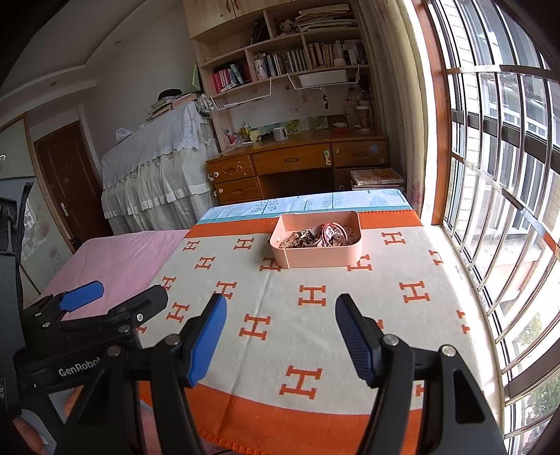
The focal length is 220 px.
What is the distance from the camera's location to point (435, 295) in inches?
10.72

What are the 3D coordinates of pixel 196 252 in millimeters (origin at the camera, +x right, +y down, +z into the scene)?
(-221, 30, 535)

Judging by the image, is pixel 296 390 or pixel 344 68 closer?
pixel 296 390

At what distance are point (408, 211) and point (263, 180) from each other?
3.540 feet

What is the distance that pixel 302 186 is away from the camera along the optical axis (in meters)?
1.558

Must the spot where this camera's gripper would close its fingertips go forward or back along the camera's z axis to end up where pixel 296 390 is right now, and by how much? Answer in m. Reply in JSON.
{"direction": "forward", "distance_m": 0.092}

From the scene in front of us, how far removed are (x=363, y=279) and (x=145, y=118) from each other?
222.1 centimetres

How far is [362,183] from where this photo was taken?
3.004 feet

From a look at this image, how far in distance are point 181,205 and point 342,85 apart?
153.5 cm

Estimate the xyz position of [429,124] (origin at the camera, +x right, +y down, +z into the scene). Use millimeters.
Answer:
(515, -404, 522)

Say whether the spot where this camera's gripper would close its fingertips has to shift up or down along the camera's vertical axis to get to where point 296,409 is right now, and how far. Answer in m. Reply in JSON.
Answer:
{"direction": "down", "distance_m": 0.166}

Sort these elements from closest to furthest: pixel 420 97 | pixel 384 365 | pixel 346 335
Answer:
1. pixel 384 365
2. pixel 346 335
3. pixel 420 97

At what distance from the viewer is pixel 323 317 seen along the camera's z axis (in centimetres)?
30.5

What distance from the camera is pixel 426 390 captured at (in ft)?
0.180

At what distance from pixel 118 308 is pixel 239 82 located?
5.668ft

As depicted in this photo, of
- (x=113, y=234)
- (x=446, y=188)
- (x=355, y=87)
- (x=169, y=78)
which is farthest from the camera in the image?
(x=113, y=234)

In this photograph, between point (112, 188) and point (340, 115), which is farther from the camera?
point (112, 188)

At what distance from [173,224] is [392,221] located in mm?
1635

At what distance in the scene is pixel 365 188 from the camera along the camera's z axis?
94.0 centimetres

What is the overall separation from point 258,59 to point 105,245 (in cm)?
168.5

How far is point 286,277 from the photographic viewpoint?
39.4cm

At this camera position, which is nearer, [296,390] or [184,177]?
[296,390]

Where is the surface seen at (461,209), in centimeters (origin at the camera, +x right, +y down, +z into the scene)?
(81.9, -14.2, 70.5)

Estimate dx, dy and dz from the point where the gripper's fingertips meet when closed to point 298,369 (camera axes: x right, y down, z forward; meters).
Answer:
(0.022, 0.133, 0.116)

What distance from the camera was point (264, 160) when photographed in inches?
49.59

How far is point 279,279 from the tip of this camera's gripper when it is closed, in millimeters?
267

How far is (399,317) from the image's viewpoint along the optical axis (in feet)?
0.874
